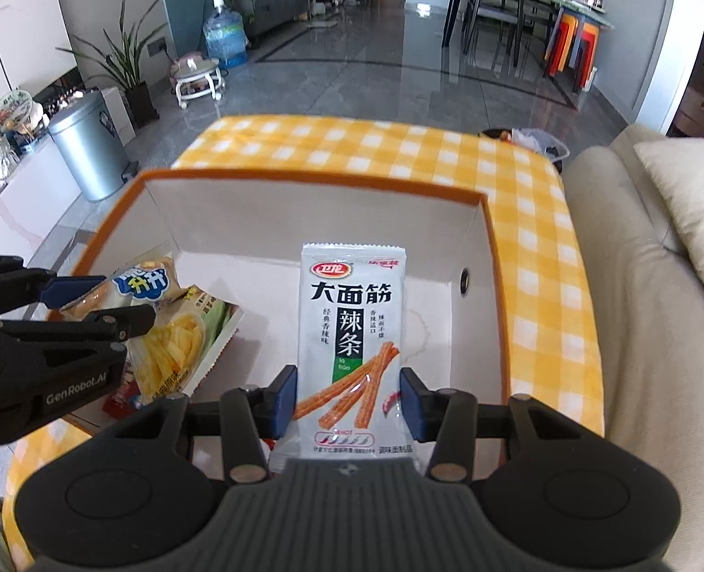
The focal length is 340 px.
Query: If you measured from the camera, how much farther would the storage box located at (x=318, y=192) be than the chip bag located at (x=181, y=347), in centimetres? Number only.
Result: 5.0
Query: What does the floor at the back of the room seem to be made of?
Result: It seems to be made of shiny grey tiles.
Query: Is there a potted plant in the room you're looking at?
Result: Yes, there is.
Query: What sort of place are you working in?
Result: A home living area
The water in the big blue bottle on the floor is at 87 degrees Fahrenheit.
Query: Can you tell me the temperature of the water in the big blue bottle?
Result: The water in the big blue bottle is at 87 degrees Fahrenheit.
